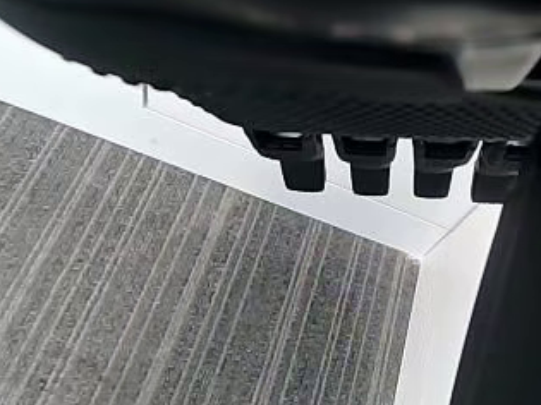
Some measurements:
Between the surface at 69,122 and the surface at 19,321, which is at greater depth?
The surface at 69,122.
Less than 10 in from the camera: is that where the surface at 322,266 is? True or false?
False.
50 in: is the surface at 88,296 farther than that from the camera? True or false?
False.
How much distance separates the camera from the surface at 186,108? Roughly is fine.
Approx. 24 in.
Estimate how far the surface at 88,296 lies from the surface at 322,266 in the physical scene. Roughly is fine.
Approx. 10 in.
What depth does the camera see the surface at 33,290 at? Roughly is fine.
Approx. 24 in.
Where along the depth axis is the surface at 176,193, counting from the camera? Roughly is fine.
Approx. 27 in.
How far apart are the surface at 19,321 and the surface at 186,108 in real space, point to point? Roughly is fine.
Approx. 11 in.
